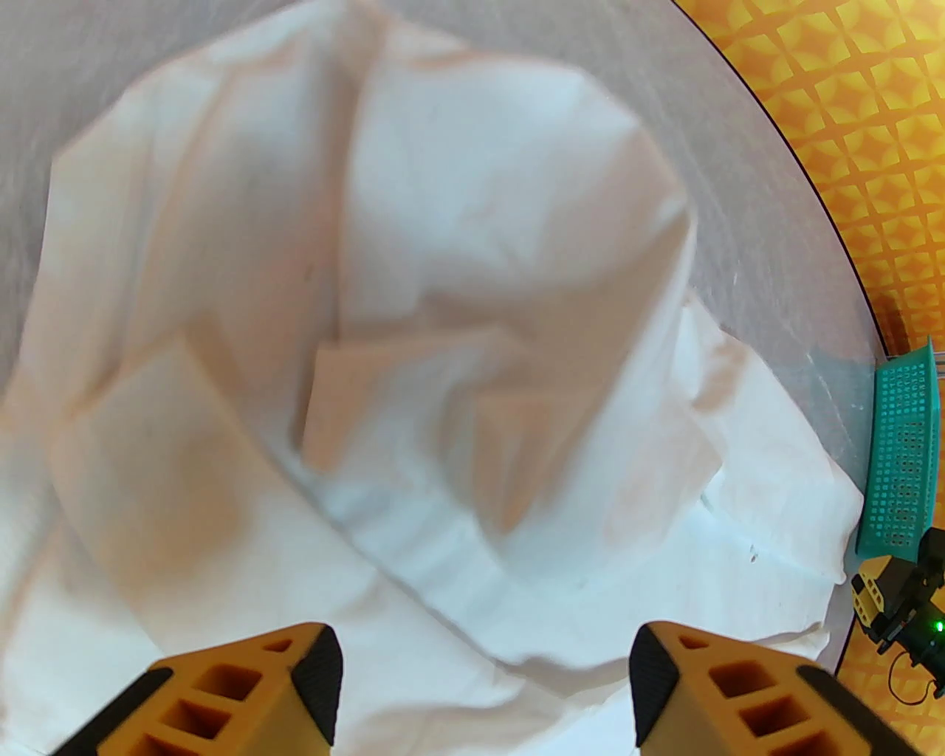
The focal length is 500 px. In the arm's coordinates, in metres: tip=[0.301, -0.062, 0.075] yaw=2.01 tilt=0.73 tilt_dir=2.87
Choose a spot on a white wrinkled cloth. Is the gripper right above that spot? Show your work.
White wrinkled cloth: pixel (369, 355)
Going straight down, the gripper lands at: (340, 546)
Gap right in the picture ≈ 0.011 m
Gap up in the picture ≈ 0.061 m
Picture right, in the arm's axes = (cos(yaw), sin(yaw)) = (cos(2.01), sin(2.01)) = (-0.425, 0.905)
Picture up, in the arm's axes = (-sin(yaw), cos(yaw)) = (-0.905, -0.425)
Move = gap right · picture right + gap up · picture up = 0.011 · (-0.425, 0.905) + 0.061 · (-0.905, -0.425) = (-0.060, -0.016) m
Target = tip + move = (0.301, -0.062) + (-0.060, -0.016) = (0.241, -0.078) m
Length of the move = √((-0.060)² + (-0.016)²) = 0.062 m
Lined up (within 0.02 m)? 0.062 ≥ 0.02, so no
